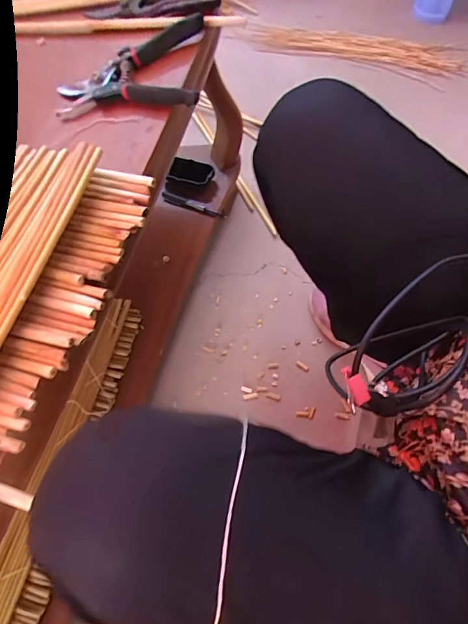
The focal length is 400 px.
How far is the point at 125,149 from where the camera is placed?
44.2cm

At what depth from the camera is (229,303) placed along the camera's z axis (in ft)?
2.525

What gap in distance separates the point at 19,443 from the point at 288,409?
1.481 ft

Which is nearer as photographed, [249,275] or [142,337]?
[142,337]

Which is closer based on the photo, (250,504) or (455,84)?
(250,504)

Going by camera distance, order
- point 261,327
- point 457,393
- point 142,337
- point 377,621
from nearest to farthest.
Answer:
point 377,621
point 457,393
point 142,337
point 261,327

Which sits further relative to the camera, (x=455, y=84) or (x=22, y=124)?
(x=455, y=84)

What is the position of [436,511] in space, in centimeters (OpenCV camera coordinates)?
(13.4, 13.2, 26.7)

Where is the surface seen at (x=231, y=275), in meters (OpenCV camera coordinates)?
(-0.006, -0.072, 0.791)

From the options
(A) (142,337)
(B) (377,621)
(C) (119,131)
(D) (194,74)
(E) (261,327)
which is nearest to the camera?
(B) (377,621)

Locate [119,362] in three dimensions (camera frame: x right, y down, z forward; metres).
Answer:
(-0.181, 0.080, 0.637)

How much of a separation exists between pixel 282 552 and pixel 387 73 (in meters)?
1.163

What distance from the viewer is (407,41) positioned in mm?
1030

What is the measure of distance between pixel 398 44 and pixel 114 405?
110.5cm

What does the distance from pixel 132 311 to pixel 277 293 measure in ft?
0.891

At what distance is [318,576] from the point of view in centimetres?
24.9

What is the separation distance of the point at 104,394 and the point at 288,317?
34.6 centimetres

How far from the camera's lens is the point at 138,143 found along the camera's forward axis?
0.439 m

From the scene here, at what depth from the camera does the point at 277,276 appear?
0.775m

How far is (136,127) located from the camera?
44.9cm

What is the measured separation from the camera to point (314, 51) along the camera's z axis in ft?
3.612

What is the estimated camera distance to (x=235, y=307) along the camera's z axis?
0.761 meters

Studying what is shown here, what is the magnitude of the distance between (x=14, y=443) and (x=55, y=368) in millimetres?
61
